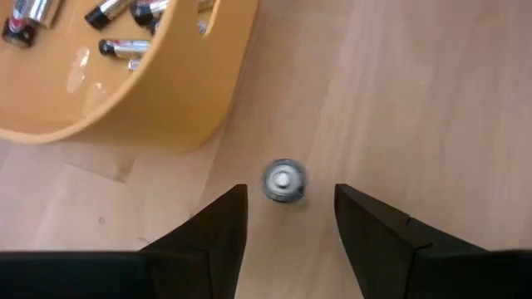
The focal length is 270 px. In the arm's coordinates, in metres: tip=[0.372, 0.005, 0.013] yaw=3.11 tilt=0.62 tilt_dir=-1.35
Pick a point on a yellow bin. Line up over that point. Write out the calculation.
Yellow bin: pixel (76, 99)
Going straight down, the gripper lands at: (296, 202)
Offset right in the image ≈ -0.131 m
Offset up in the image ≈ 0.062 m
Image right, in the arm's axes = (cos(yaw), sin(yaw)) = (cos(3.11), sin(3.11)) = (-1.000, 0.032)
Image up, in the arm's axes = (-sin(yaw), cos(yaw)) = (-0.032, -1.000)
Move = offset right · image right + offset up · image up = -0.131 · (-1.000, 0.032) + 0.062 · (-0.032, -1.000) = (0.129, -0.066) m
Target = tip + move = (0.372, 0.005) + (0.129, -0.066) = (0.501, -0.061) m
Length of the move = √(0.129² + (-0.066)²) = 0.145 m
Already lined up (within 0.02 m)? 0.145 ≥ 0.02, so no
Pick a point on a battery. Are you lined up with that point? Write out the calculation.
Battery: pixel (98, 21)
Going straight down, the gripper lands at: (296, 202)
Offset right in the image ≈ -0.122 m
Offset up in the image ≈ 0.113 m
Image right, in the arm's axes = (cos(yaw), sin(yaw)) = (cos(3.11), sin(3.11)) = (-1.000, 0.032)
Image up, in the arm's axes = (-sin(yaw), cos(yaw)) = (-0.032, -1.000)
Move = offset right · image right + offset up · image up = -0.122 · (-1.000, 0.032) + 0.113 · (-0.032, -1.000) = (0.118, -0.117) m
Target = tip + move = (0.372, 0.005) + (0.118, -0.117) = (0.490, -0.112) m
Length of the move = √(0.118² + (-0.117)²) = 0.166 m
Lined up (within 0.02 m)? 0.166 ≥ 0.02, so no
